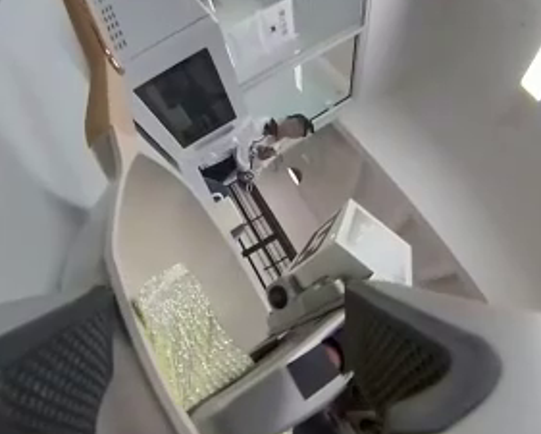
- Report the depth value at the surface at [437, 14].
[a] 9.27 metres [b] 2.26 metres [c] 4.58 metres [d] 1.12 metres
- [b] 2.26 metres
- Please tell me the depth of the surface at [270, 188] as seen from the camera.
[a] 2.95 metres [b] 8.65 metres [c] 5.06 metres [d] 1.73 metres
- [c] 5.06 metres
- Say whether the surface at [380, 89] sits closer to the lens than the surface at [193, 309] does.
[a] Yes [b] No
- [b] No
